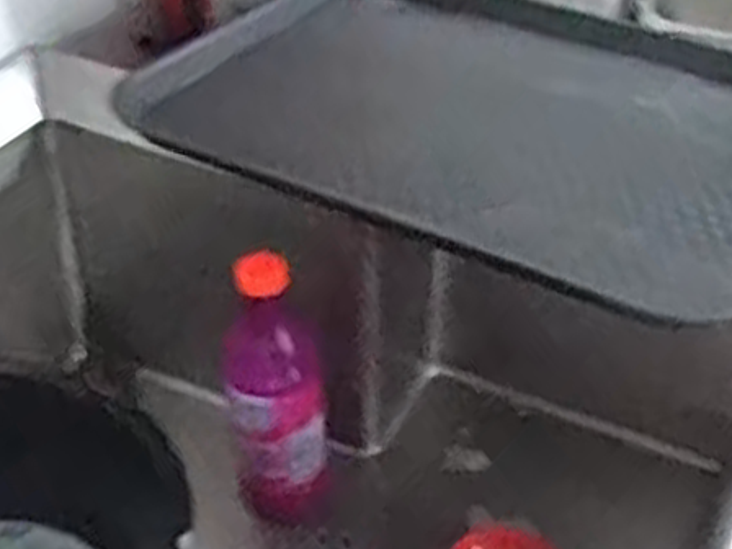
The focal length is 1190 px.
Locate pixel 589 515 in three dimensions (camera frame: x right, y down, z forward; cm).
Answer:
(17.7, 19.1, 93.4)

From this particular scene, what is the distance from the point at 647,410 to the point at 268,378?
296 millimetres

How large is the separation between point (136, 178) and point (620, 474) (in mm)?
432

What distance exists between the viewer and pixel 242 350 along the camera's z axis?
2.651ft

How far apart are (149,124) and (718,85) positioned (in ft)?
1.389

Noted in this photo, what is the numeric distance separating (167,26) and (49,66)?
123mm

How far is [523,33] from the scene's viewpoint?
2.937ft

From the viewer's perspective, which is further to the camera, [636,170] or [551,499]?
[551,499]

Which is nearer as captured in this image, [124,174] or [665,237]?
[665,237]

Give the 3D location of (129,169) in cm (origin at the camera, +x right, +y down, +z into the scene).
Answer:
(-16.8, -7.5, 86.9)

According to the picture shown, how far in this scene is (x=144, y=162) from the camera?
862mm

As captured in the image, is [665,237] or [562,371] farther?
[562,371]

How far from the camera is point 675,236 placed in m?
0.711

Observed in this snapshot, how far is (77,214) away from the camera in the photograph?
2.971ft

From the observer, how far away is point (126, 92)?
777 mm

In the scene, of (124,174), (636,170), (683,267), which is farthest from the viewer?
(124,174)

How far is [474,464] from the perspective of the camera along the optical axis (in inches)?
35.77

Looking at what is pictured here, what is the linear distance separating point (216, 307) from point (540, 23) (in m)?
0.331

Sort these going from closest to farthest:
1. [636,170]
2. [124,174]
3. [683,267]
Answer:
[683,267], [636,170], [124,174]

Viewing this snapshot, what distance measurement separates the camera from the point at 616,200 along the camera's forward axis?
751 millimetres

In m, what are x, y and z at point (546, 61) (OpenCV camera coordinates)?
(0.132, -0.156, 0.872)

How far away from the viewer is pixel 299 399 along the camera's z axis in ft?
2.730

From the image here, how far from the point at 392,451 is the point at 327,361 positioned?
11.1 cm
